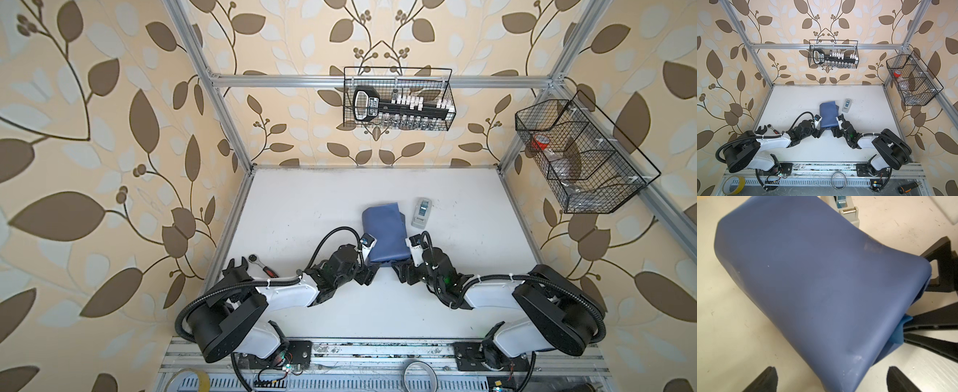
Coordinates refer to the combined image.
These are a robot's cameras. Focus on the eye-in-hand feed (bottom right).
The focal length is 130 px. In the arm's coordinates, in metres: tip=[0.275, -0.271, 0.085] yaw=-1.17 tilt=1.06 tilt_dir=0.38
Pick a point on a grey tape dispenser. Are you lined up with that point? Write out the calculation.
Grey tape dispenser: at (841, 200)
Where the gripper would land if it went straight down: (833, 373)
Offset right in the image ≈ 0.016 m
Offset up in the image ≈ 0.282 m
Image right, in the arm's axes = (cos(yaw), sin(yaw)) = (cos(-1.17), sin(-1.17)) = (0.390, -0.921)
Image up, in the arm's axes = (-sin(yaw), cos(yaw)) = (0.921, 0.390)
Move = offset right · image right + offset up · image up = 0.016 · (0.390, -0.921) + 0.282 · (0.921, 0.390) = (0.266, 0.095) m
New position = tip + move = (0.275, -0.271) + (0.266, 0.095) = (0.541, -0.176) m
Distance to move = √(0.266² + 0.095²) = 0.282 m
Lined up (within 0.02 m)? 0.282 ≥ 0.02, so no
